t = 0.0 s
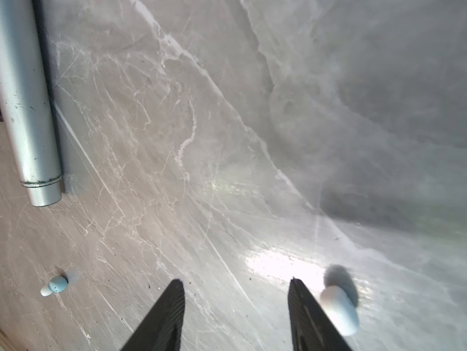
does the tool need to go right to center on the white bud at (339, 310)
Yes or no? yes
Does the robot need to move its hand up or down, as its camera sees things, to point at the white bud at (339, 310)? Should be down.
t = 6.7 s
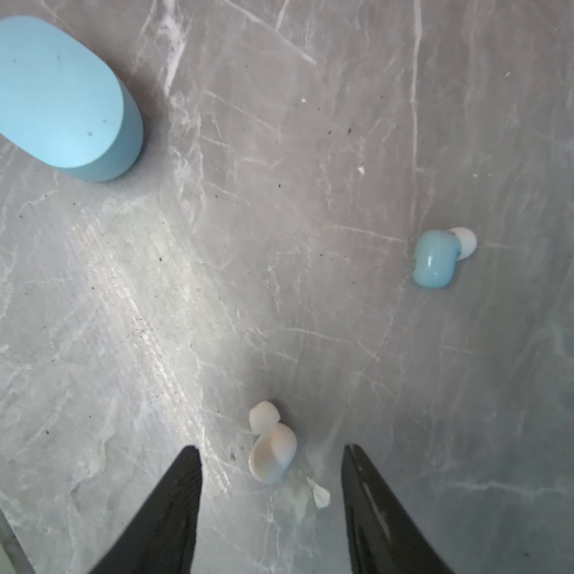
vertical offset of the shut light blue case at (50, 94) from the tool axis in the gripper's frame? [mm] The shut light blue case at (50, 94) is 90 millimetres up.
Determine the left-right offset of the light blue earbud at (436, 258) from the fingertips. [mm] That's 63 millimetres right.
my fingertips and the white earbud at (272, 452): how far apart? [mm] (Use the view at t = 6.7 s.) About 32 millimetres.
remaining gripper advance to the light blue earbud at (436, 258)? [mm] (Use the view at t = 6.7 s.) About 47 millimetres.
